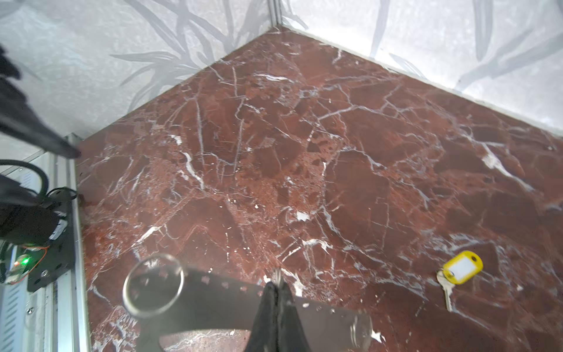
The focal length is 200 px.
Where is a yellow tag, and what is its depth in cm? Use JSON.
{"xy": [464, 265], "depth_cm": 23.6}
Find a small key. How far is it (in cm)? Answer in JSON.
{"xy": [446, 285], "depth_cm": 23.2}
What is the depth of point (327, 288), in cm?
25.5
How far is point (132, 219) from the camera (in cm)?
37.2
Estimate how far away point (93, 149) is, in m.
0.513
